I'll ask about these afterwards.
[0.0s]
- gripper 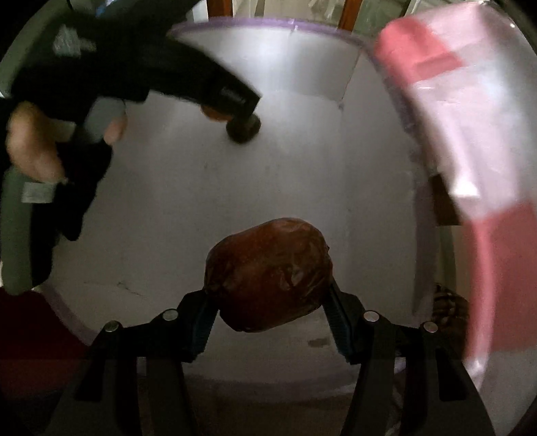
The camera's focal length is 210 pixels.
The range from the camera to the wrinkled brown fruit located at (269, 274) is 0.076m.
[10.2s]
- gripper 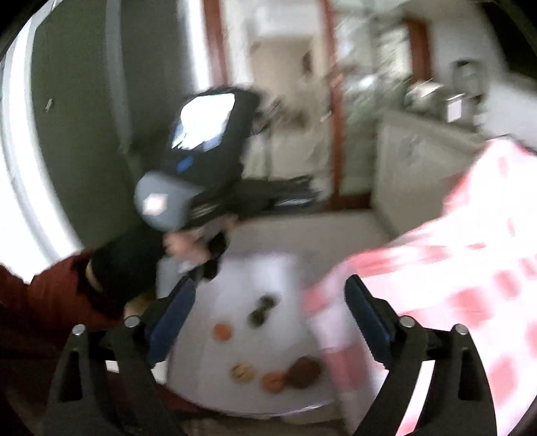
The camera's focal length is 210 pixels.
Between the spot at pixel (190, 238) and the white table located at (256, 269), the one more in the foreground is the spot at pixel (190, 238).
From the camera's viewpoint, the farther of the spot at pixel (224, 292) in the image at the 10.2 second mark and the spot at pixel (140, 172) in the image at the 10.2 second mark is the spot at pixel (140, 172) in the image at the 10.2 second mark.
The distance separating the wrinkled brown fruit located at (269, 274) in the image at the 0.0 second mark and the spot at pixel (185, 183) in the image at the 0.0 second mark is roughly 0.173m.
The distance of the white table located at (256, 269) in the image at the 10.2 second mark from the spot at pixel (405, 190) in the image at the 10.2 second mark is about 0.963m.
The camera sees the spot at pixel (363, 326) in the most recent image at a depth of 0.083m.
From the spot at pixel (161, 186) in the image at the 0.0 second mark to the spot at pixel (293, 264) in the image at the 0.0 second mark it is 0.192m.
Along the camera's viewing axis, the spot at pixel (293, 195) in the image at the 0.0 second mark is 0.214m out.
